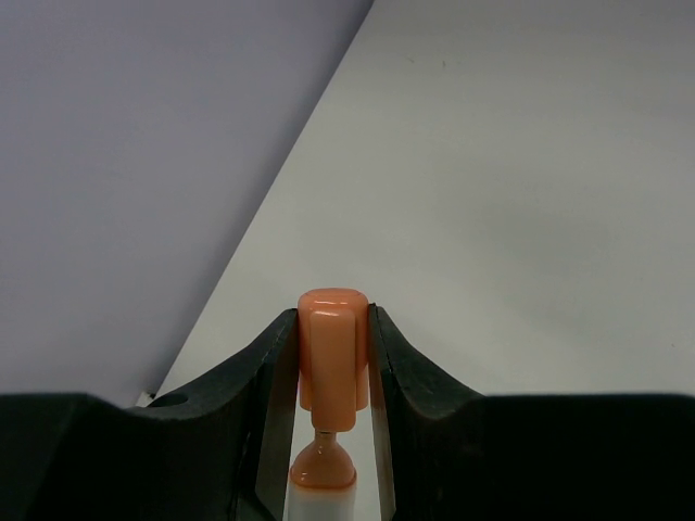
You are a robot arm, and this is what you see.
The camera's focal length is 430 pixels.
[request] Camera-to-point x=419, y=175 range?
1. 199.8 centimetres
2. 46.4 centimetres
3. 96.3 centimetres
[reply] 2. 46.4 centimetres
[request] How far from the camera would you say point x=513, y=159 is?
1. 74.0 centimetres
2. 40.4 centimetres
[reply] 2. 40.4 centimetres
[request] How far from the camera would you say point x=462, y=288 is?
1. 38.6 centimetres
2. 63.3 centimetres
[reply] 1. 38.6 centimetres
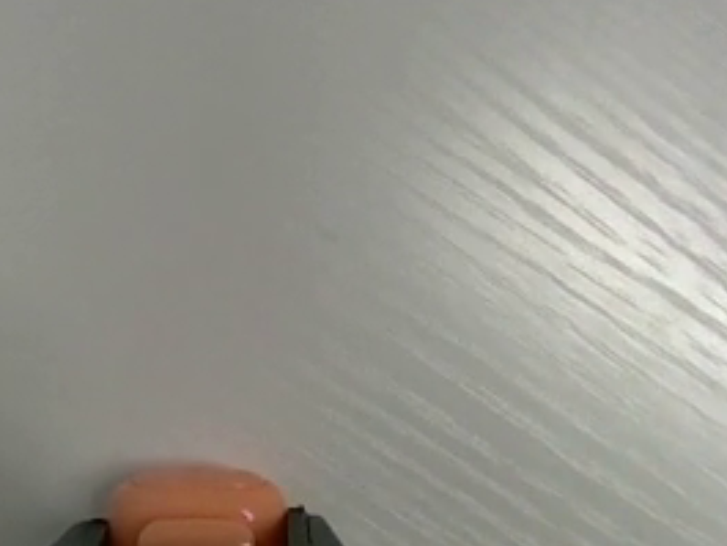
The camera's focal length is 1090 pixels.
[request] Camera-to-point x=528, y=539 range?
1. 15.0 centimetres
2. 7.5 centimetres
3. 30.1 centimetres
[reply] 1. 15.0 centimetres
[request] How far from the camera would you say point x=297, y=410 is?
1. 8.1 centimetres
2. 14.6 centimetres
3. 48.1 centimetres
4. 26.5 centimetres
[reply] 2. 14.6 centimetres
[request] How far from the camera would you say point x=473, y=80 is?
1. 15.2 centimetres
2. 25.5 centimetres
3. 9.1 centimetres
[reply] 1. 15.2 centimetres
